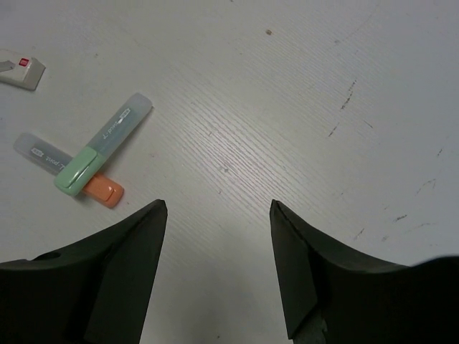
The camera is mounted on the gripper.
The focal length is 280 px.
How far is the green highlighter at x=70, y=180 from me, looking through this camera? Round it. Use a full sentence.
Relative to the camera, the green highlighter at x=70, y=180 sits at a depth of 24 cm.

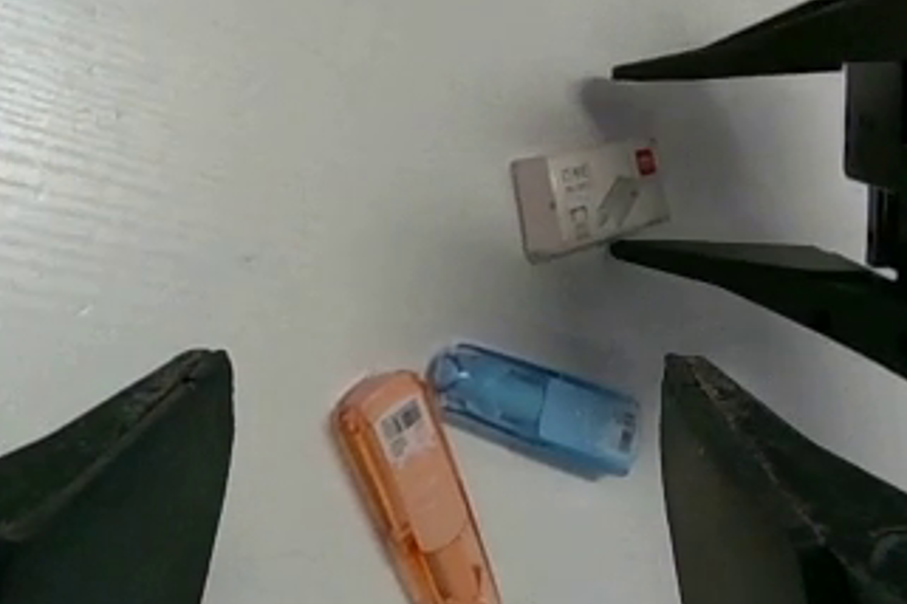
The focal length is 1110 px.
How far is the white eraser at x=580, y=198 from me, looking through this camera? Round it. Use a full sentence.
Relative to the camera, the white eraser at x=580, y=198 sits at a depth of 35 cm.

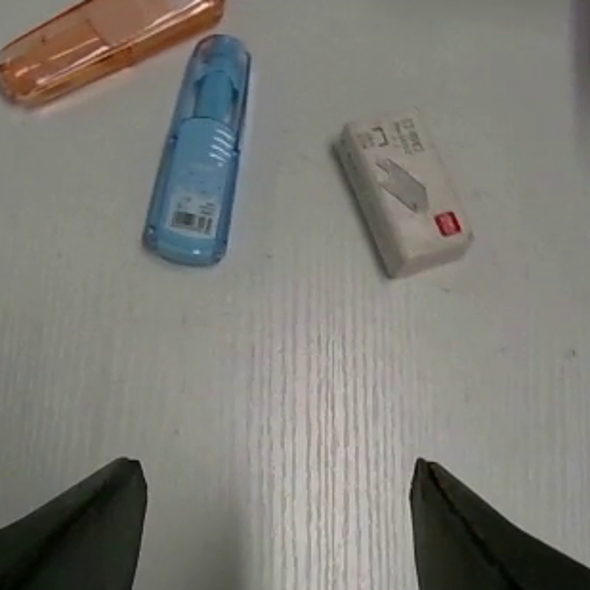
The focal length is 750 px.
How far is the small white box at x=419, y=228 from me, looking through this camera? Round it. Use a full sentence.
Relative to the camera, the small white box at x=419, y=228 sits at a depth of 26 cm.

